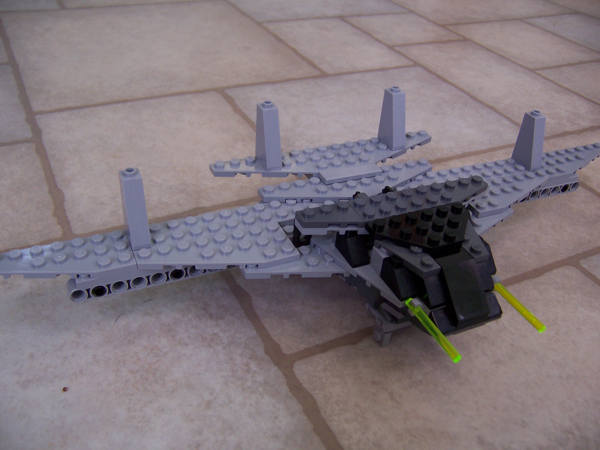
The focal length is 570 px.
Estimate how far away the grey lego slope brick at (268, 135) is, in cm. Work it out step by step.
Edges: (269, 100), (268, 170)
Physical span ≈ 3.4 cm
Span in the image = sqrt((269 - 268)^2 + (170 - 100)^2) = 70 px
Distance = focal length * physical span / span in the image = 570 * 3.4 / 70 = 27.7 cm
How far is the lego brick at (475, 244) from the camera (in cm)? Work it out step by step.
Edges: (466, 225), (488, 259)
Physical span ≈ 1.7 cm
Span in the image = sqrt((488 - 466)^2 + (259 - 225)^2) = 40 px
Distance = focal length * physical span / span in the image = 570 * 1.7 / 40 = 24.2 cm
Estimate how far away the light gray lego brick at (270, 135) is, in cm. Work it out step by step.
Edges: (269, 100), (268, 171)
Physical span ≈ 3.4 cm
Span in the image = sqrt((269 - 268)^2 + (171 - 100)^2) = 71 px
Distance = focal length * physical span / span in the image = 570 * 3.4 / 71 = 27.3 cm
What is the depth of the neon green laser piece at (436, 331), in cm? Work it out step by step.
Edges: (407, 299), (459, 360)
Physical span ≈ 2.9 cm
Span in the image = sqrt((459 - 407)^2 + (360 - 299)^2) = 80 px
Distance = focal length * physical span / span in the image = 570 * 2.9 / 80 = 20.7 cm
